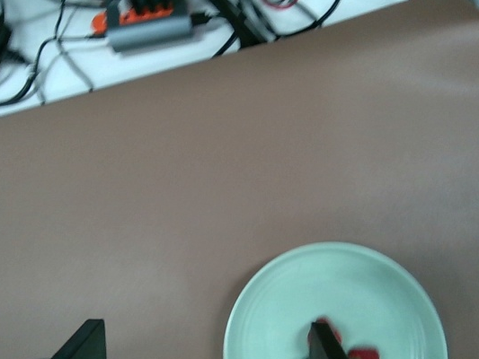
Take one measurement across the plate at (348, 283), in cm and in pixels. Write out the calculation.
Real span ≈ 19.3 cm
Edges: (224, 348), (433, 307)
Apparent span = √((433 - 224)² + (348 - 307)²) = 213 px
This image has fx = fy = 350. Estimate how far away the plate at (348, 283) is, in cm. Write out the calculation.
Depth = focal length · real span / apparent span = 350 · 19.3 / 213 = 31.7 cm
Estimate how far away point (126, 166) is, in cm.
37.6
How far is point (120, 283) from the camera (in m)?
0.359
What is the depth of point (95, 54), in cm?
40.4
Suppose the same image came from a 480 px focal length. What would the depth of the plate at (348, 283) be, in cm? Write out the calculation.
Depth = focal length · real span / apparent span = 480 · 19.3 / 213 = 43.5 cm
